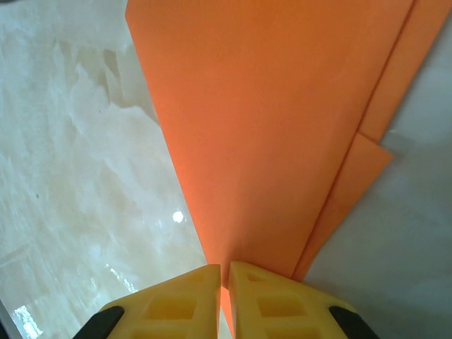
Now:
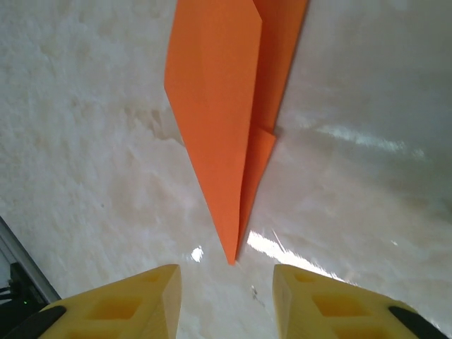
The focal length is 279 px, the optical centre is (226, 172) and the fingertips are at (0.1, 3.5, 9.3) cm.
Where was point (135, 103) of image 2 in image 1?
[77, 35]
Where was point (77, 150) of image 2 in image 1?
[1, 108]
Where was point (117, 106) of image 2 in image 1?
[50, 40]
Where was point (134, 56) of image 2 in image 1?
out of view
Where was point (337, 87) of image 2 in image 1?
out of view
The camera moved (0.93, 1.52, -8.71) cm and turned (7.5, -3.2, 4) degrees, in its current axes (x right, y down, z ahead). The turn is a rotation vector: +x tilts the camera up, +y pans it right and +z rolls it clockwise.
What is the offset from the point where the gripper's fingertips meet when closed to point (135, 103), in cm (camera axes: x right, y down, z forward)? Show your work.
Same point in image 1: (77, 35)
Lens distortion: small
Without the rotation = (77, 35) rotated by (-7.5, 3.2, -4) degrees = (96, 90)
Shift in x = 96 - 135 = -39 px
Pixels from centre = 96 - 226 = -130 px
Depth = (focal length * move right - pixels from centre * move ahead) / shift = (279 * 0.93 - (-130) * (-8.71)) / (-39) = (259.47 - 1132.3) / (-39) = -872.83 / (-39) = 22.4 cm
Right of the camera = (x - centre x) * depth / focal length = (135 - 226) * 22.4 / 279 = -7.3 cm
Down from the camera = (y - centre y) * depth / focal length = (103 - 172) * 22.4 / 279 = -5.5 cm
Offset = (right, down, depth) - fingertips = (-7.3, -5.5, 22.4) - (0.1, 3.5, 9.3) = (-7.4, -9.0, 13.1) cm
If I closed now, would that point be between the fingertips? no
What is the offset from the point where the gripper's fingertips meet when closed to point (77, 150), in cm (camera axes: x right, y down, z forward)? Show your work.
Same point in image 1: (1, 108)
Lens distortion: small
Without the rotation = (1, 108) rotated by (-7.5, 3.2, -4) degrees = (27, 162)
Shift in x = 27 - 77 = -50 px
Pixels from centre = 27 - 226 = -199 px
Depth = (focal length * move right - pixels from centre * move ahead) / shift = (279 * 0.93 - (-199) * (-8.71)) / (-50) = (259.47 - 1733.29) / (-50) = -1473.82 / (-50) = 29.5 cm
Right of the camera ≈ -16.0 cm
Down from the camera ≈ -2.3 cm
Offset = (right, down, depth) - fingertips = (-16.0, -2.3, 29.5) - (0.1, 3.5, 9.3) = (-16.1, -5.8, 20.2) cm
If I closed now, would that point be between the fingertips? no
